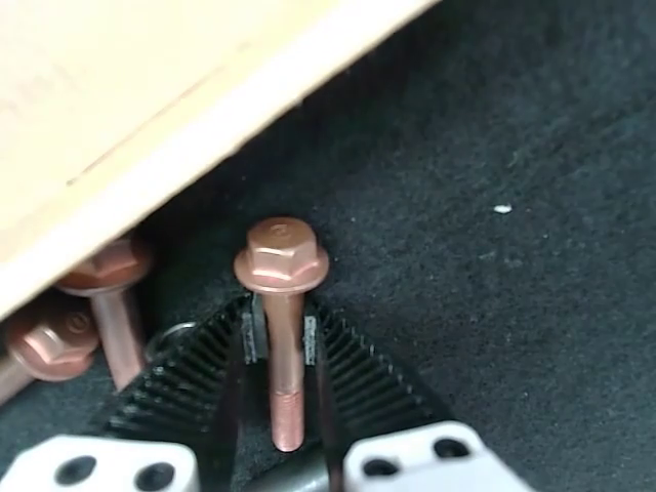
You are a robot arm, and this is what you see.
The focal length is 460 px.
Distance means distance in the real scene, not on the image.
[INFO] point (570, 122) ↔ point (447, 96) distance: 3.1 cm.
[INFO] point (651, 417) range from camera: 15.1 cm.
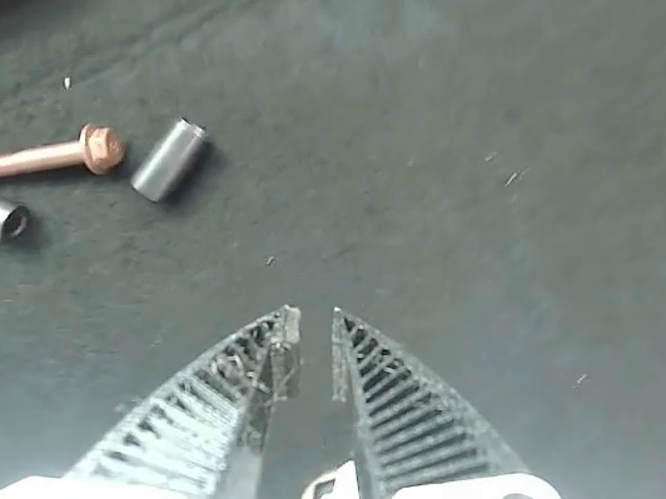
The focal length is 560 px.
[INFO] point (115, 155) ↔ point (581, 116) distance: 19.9 cm.
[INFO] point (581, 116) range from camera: 23.2 cm.
